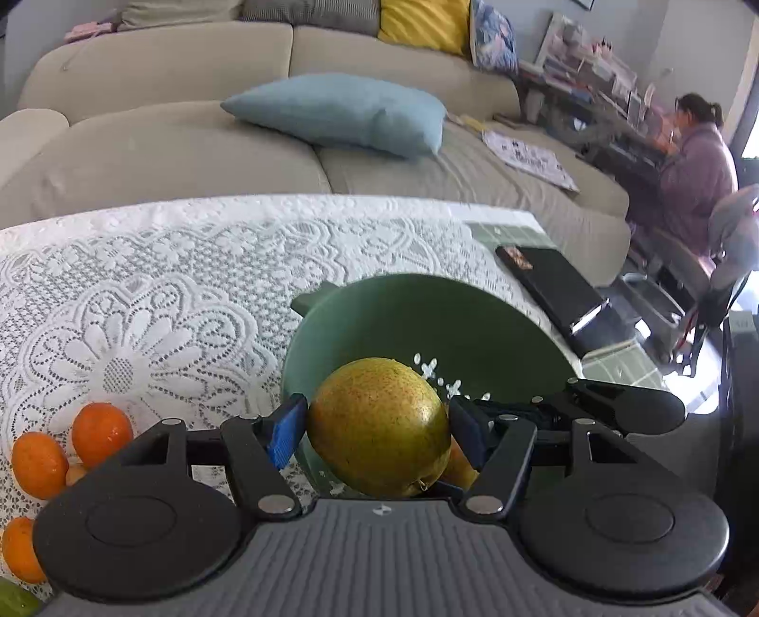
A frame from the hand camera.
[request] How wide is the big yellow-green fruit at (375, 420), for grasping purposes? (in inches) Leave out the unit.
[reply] 2.2
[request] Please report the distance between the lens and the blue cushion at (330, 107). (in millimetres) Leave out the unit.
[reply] 586
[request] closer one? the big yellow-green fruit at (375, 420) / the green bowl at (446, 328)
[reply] big yellow-green fruit
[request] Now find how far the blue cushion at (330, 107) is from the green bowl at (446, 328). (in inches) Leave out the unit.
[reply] 21.0
